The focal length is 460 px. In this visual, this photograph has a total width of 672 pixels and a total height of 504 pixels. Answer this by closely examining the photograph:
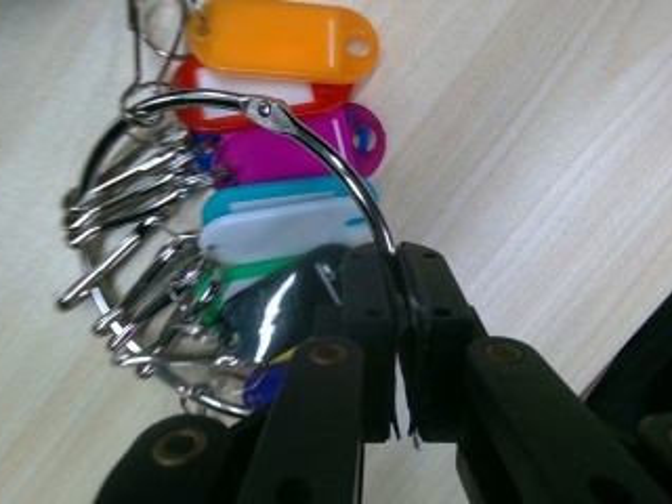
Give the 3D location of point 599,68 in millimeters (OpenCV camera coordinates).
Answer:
(79, -55, 134)

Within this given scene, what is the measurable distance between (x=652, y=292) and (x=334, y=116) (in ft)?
0.415

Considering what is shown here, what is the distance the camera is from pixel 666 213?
0.488 feet

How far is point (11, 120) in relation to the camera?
0.390ft

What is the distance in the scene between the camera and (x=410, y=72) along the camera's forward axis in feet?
0.420

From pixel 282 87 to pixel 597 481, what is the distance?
0.107m

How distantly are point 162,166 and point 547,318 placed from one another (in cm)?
13.1

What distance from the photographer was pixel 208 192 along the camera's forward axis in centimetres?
12.9

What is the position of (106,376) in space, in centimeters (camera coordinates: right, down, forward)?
(-7.0, 3.8, 13.9)

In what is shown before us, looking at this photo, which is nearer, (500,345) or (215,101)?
(500,345)

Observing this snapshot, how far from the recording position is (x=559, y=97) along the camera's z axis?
5.31 inches

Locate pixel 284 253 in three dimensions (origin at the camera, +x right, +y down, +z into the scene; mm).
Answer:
(-12, 0, 108)

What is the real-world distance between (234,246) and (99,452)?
0.084 meters

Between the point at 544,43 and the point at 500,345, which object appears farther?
the point at 544,43

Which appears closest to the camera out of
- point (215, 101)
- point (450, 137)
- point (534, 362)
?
point (534, 362)

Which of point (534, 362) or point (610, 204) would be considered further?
point (610, 204)

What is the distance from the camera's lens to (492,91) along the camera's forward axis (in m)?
0.132

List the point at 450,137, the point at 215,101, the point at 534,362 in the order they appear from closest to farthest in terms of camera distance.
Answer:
the point at 534,362 < the point at 215,101 < the point at 450,137

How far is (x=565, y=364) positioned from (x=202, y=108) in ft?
0.474

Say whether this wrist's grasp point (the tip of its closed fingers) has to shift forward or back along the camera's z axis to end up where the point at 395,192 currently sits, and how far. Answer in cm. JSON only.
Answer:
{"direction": "forward", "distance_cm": 2.3}

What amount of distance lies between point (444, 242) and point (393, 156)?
1.24 inches

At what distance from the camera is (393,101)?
0.129m

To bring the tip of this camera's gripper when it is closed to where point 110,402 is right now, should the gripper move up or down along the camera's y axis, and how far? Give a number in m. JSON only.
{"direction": "down", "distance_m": 0.039}

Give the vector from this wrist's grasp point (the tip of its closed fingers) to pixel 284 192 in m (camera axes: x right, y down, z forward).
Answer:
(-0.026, -0.023, 0.006)

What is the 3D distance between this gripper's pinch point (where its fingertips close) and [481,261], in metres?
0.047

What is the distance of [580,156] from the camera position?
5.52 inches

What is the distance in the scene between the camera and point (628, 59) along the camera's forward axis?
135 millimetres
